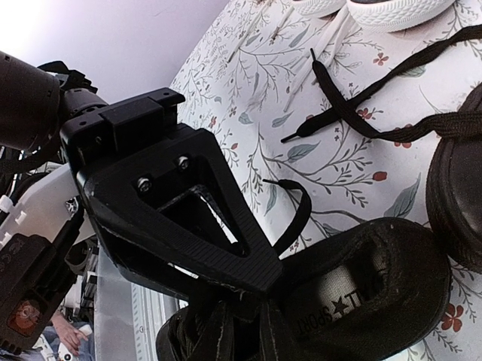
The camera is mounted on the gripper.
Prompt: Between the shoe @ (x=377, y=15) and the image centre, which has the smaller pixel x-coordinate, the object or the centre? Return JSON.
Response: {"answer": "the centre"}

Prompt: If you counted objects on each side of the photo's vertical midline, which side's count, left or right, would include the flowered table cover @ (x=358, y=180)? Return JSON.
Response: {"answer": "right"}

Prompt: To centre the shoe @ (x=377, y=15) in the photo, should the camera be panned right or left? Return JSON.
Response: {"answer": "right"}

